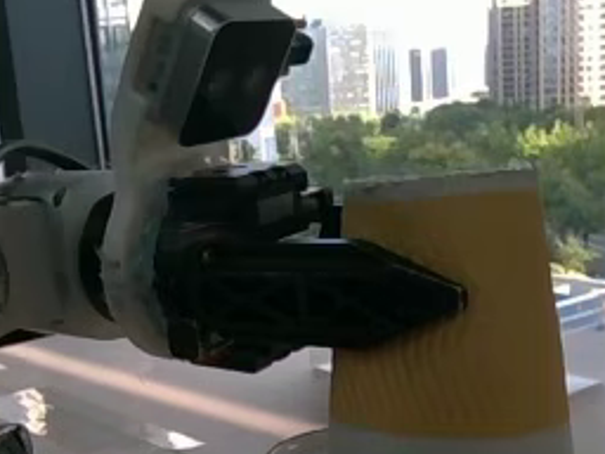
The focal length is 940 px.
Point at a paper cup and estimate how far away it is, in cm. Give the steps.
Location: (450, 417)
Edge pixels: (337, 356), (559, 339)
Size in pixels = sqrt((559 - 337)^2 + (356 - 339)^2) = 223 px
Real size ≈ 6.0 cm
Depth = focal length * real size / size in pixels = 940 * 6.0 / 223 = 25.3 cm
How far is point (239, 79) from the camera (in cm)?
29.9
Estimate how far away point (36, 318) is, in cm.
34.0
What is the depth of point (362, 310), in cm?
24.7
